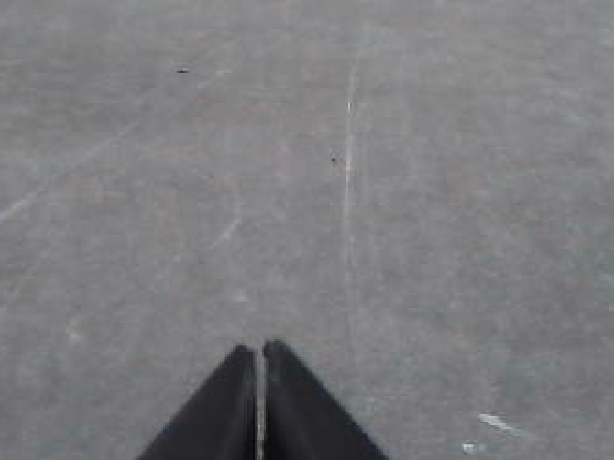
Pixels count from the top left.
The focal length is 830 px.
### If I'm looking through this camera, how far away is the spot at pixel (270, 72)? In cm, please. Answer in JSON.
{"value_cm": 45}

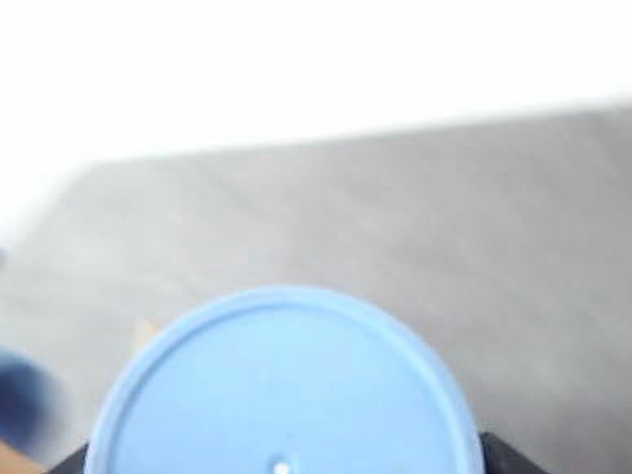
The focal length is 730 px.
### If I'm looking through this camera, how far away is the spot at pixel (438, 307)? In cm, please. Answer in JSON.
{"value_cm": 49}

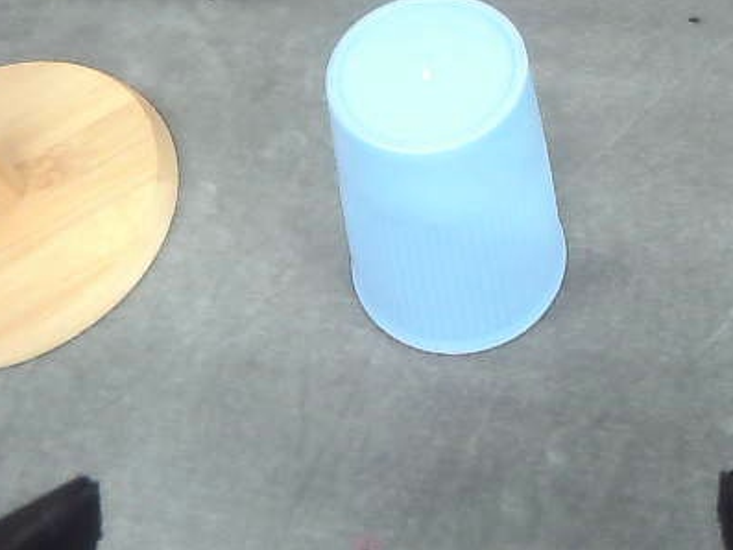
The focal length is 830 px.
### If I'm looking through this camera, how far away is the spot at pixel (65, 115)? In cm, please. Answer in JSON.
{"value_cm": 38}

